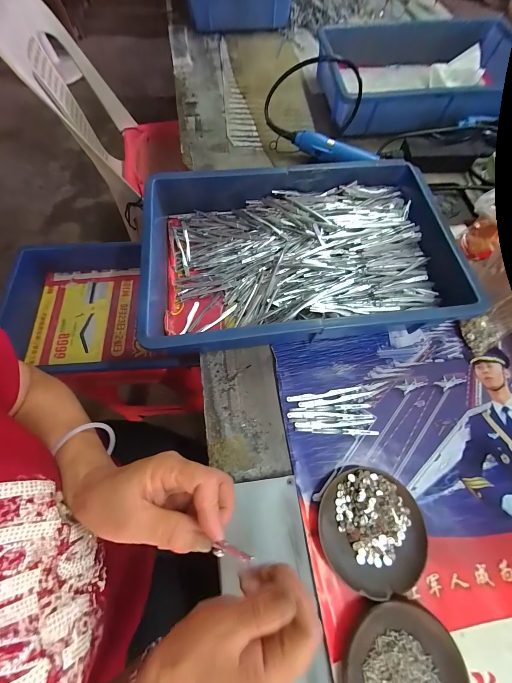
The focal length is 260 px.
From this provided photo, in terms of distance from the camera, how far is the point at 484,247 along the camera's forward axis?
16.04 inches

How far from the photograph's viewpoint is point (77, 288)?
1.967 feet

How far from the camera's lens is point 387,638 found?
10.04 inches

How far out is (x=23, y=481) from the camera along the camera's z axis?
7.43 inches

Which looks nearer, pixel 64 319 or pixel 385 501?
pixel 385 501

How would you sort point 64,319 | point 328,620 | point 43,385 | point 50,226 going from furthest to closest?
point 50,226
point 64,319
point 43,385
point 328,620

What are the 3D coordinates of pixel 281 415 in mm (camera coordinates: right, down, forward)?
(33, 96, 337)

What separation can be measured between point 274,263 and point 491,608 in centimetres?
47.1

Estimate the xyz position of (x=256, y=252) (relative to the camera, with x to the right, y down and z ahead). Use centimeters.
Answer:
(0.0, -13.9, 40.6)

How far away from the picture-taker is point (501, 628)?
267 millimetres

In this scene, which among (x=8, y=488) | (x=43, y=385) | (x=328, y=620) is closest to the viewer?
(x=8, y=488)

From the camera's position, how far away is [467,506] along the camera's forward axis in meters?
0.305

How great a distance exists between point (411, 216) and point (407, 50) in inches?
22.71

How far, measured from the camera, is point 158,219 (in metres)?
0.440

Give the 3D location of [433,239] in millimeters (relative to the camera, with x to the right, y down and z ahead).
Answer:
(271, -155, 397)

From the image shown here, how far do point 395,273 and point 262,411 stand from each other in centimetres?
27.6

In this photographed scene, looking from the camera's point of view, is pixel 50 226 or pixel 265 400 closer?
pixel 265 400

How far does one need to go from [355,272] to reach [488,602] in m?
0.405

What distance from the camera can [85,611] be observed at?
0.669 ft

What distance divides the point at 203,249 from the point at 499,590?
55.7 cm

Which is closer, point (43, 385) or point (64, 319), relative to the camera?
point (43, 385)

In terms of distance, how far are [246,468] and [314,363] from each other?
0.539ft

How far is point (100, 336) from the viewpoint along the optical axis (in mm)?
566
